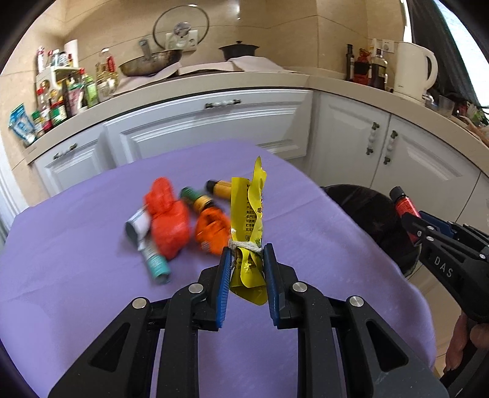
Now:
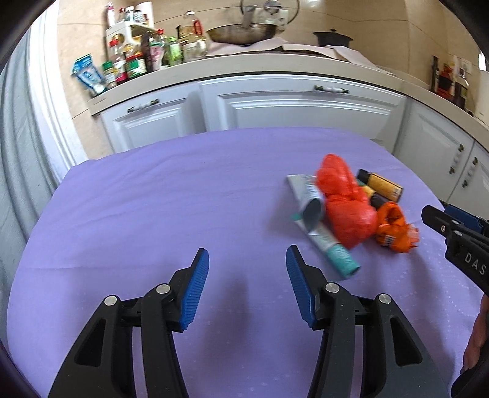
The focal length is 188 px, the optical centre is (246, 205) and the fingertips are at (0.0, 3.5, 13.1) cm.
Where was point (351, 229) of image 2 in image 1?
[159, 241]
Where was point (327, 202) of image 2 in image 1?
[151, 220]
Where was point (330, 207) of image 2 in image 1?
[152, 224]
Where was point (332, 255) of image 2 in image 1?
[149, 265]
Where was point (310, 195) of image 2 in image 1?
[129, 219]
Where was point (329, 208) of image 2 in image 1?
[152, 225]
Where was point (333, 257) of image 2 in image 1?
[149, 267]
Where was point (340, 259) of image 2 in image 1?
[153, 267]
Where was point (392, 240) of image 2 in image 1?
[208, 245]
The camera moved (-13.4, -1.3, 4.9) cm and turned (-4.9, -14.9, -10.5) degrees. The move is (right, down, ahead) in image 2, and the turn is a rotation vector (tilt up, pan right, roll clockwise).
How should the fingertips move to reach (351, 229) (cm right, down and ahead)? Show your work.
Match in image 1: (159, 241)
Lens distortion: too large to triangulate
Depth ≈ 14.3 cm
Right of the camera ≈ 9.0 cm
Down from the camera ≈ 2.0 cm
Offset = (right, down, depth) - fingertips = (9.0, 2.0, 14.3) - (0.0, 3.5, 13.1) = (9.0, -1.5, 1.2) cm
Between the fingers? no
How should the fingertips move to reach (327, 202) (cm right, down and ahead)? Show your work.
Match in image 1: (151, 220)
Lens distortion: too large to triangulate
Depth ≈ 17.1 cm
Right of the camera ≈ 7.8 cm
Down from the camera ≈ -0.3 cm
Offset = (right, down, depth) - fingertips = (7.8, -0.3, 17.1) - (0.0, 3.5, 13.1) = (7.8, -3.8, 4.0) cm
Between the fingers? no
